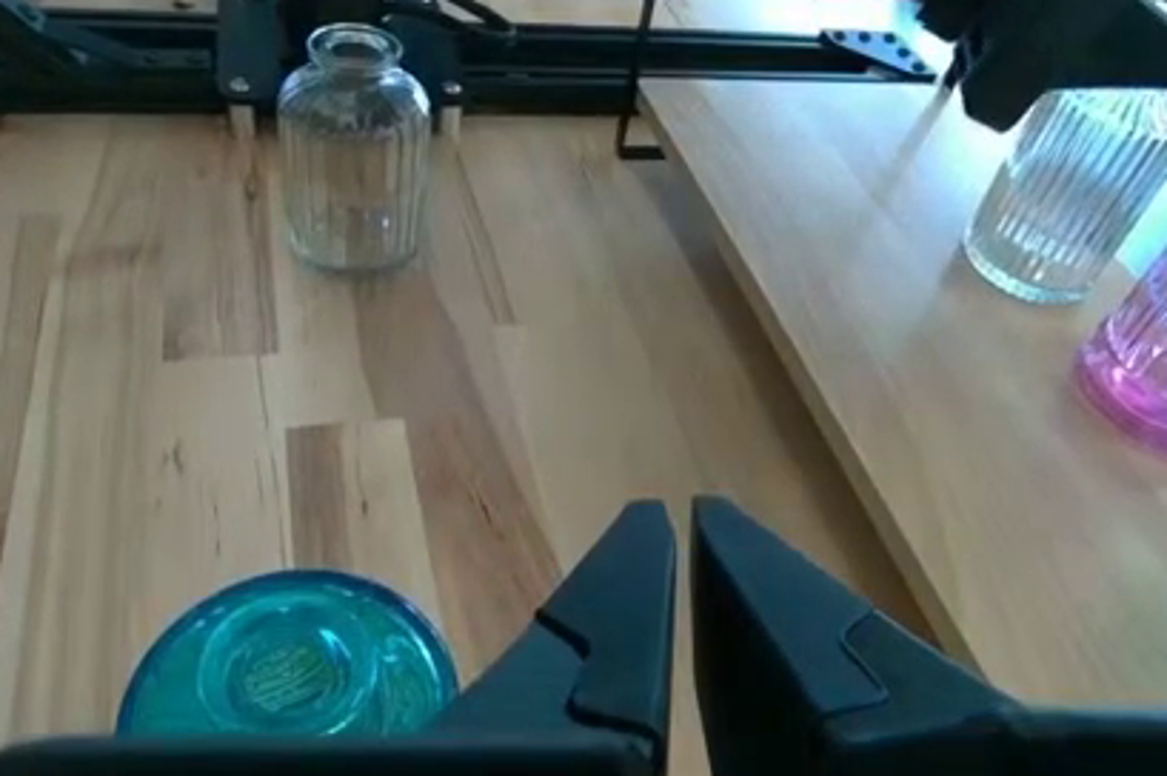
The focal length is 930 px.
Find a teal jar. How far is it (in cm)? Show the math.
Pixel: (292, 671)
Endpoints: (146, 653), (449, 653)
Span in the image = 449 - 146 = 303 px
Physical span ~ 6.4 cm
Distance = focal length * physical span / span in the image = 930 * 6.4 / 303 = 19.6 cm
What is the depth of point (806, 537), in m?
0.352
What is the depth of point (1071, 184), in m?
0.381
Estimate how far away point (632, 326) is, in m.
0.422
